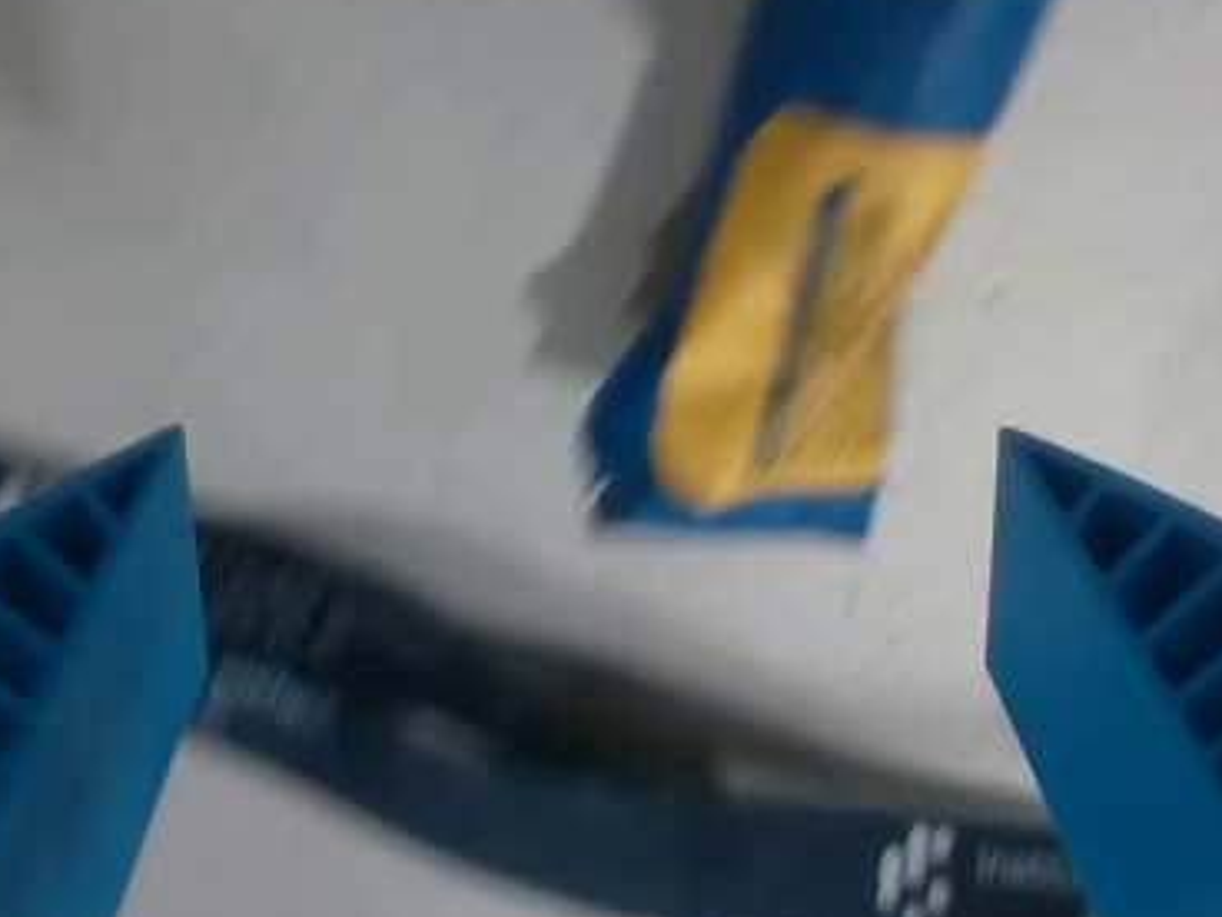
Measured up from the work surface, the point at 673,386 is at 2.7 cm.
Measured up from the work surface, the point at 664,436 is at 2.7 cm.
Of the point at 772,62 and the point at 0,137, the point at 0,137 is lower.
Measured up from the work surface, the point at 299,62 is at 0.0 cm.
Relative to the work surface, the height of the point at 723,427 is 3.0 cm.
